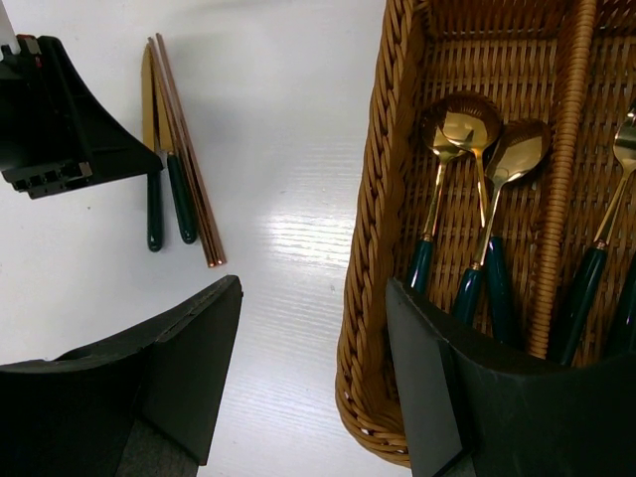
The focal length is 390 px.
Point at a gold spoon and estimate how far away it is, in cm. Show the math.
Location: (522, 148)
Edges: (454, 303), (533, 120)
Span in pixels = sqrt((533 - 454)^2 + (303 - 120)^2) = 199 px
Real span: about 12.5 cm
Depth = focal length * real span / span in pixels = 390 * 12.5 / 199 = 24.5 cm
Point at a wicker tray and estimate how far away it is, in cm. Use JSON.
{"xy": [555, 62], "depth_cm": 24.9}
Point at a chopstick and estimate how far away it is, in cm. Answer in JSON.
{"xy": [211, 238], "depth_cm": 32.8}
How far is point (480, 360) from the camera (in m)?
0.071
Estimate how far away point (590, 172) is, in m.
0.239
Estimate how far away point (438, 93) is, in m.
0.272
